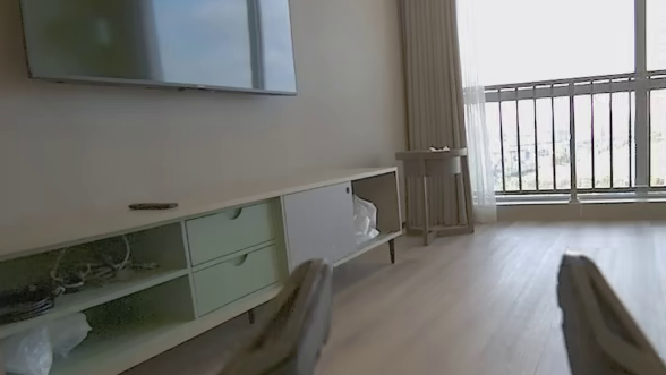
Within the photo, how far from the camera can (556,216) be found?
136.07 inches

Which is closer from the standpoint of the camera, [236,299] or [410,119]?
[236,299]

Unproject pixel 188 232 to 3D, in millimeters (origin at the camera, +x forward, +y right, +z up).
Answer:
(1648, -386, -127)

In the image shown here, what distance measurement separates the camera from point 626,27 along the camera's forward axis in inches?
127.24

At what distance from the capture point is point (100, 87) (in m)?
1.860

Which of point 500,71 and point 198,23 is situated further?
point 500,71

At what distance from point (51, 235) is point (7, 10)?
645 millimetres

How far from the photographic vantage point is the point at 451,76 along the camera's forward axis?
3566mm

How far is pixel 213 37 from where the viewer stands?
7.042ft

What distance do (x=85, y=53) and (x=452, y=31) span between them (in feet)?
7.871

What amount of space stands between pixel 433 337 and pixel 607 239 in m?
1.500

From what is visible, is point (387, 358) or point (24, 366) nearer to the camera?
point (24, 366)

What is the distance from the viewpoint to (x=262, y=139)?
2488 millimetres

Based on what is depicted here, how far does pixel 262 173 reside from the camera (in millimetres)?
2477

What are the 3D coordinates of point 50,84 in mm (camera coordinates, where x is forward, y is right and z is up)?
(1723, -770, 286)

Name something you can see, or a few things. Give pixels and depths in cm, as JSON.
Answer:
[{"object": "wall TV", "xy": [147, 3], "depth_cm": 190.3}]

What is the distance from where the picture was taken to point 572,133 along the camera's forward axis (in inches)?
136.49

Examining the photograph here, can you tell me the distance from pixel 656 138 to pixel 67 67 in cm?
313.6
